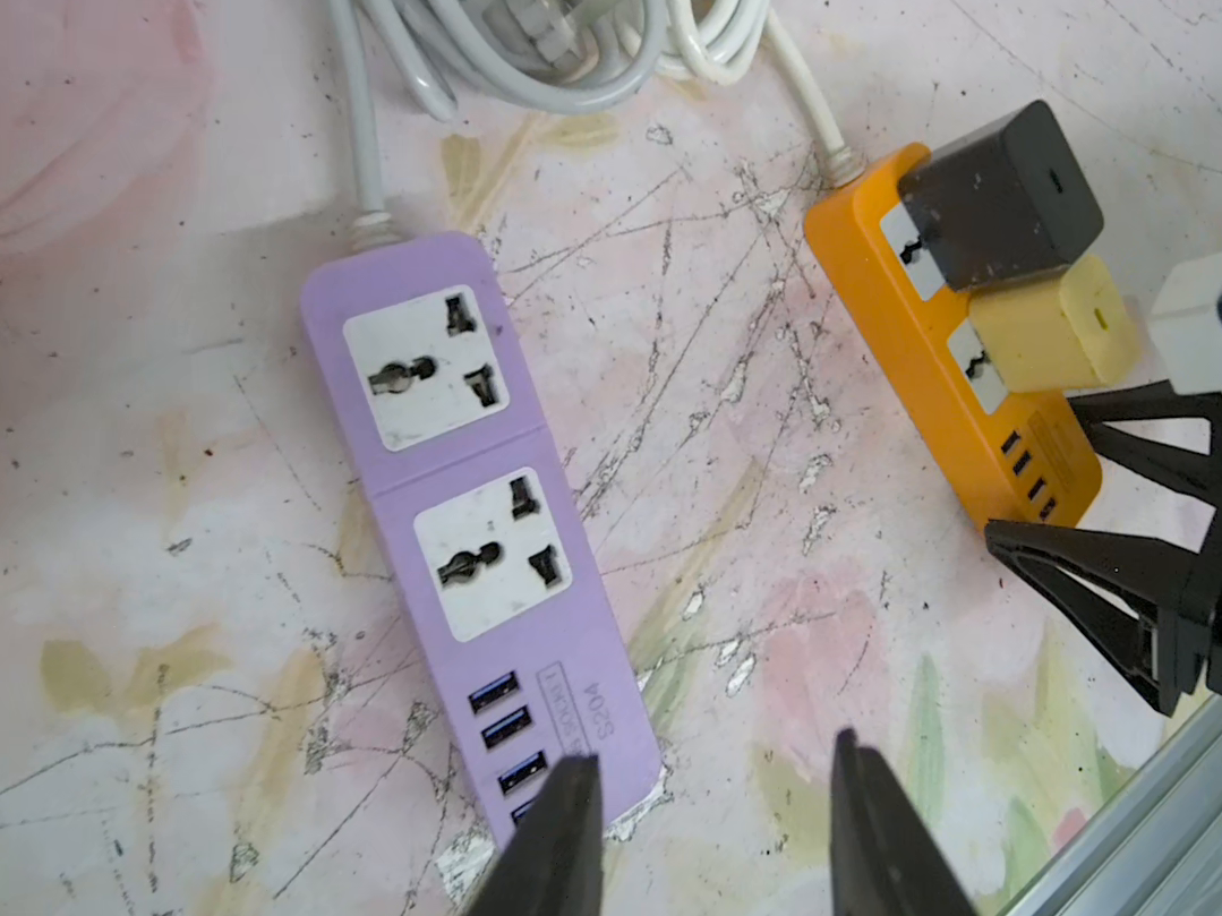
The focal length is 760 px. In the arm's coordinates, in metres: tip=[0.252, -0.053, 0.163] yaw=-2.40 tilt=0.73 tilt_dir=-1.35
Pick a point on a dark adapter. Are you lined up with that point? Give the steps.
Dark adapter: pixel (1001, 202)
Where the gripper would land if lowered vertically: (532, 632)
Error right in the image ≈ 0.145 m
Error up in the image ≈ 0.124 m
Image right, in the arm's axes = (cos(yaw), sin(yaw)) = (cos(-2.40), sin(-2.40)) = (-0.737, -0.675)
Image up, in the arm's axes = (-sin(yaw), cos(yaw)) = (0.675, -0.737)
Move = error right * image right + error up * image up = 0.145 * (-0.737, -0.675) + 0.124 * (0.675, -0.737) = (-0.023, -0.189) m
New position = tip + move = (0.252, -0.053) + (-0.023, -0.189) = (0.229, -0.242) m
Distance to move = sqrt((-0.023)^2 + (-0.189)^2) = 0.190 m
Lined up (within 0.02 m)? 0.190 >= 0.02, so no
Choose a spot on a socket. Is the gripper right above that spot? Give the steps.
Socket: pixel (458, 461)
Where the gripper would land if lowered vertically: (532, 632)
Error right in the image ≈ -0.021 m
Error up in the image ≈ 0.042 m
Image right, in the arm's axes = (cos(yaw), sin(yaw)) = (cos(-2.40), sin(-2.40)) = (-0.737, -0.675)
Image up, in the arm's axes = (-sin(yaw), cos(yaw)) = (0.675, -0.737)
Move = error right * image right + error up * image up = -0.021 * (-0.737, -0.675) + 0.042 * (0.675, -0.737) = (0.044, -0.017) m
New position = tip + move = (0.252, -0.053) + (0.044, -0.017) = (0.296, -0.070) m
Distance to move = sqrt(0.044^2 + (-0.017)^2) = 0.047 m
Lined up (within 0.02 m)? 0.047 >= 0.02, so no
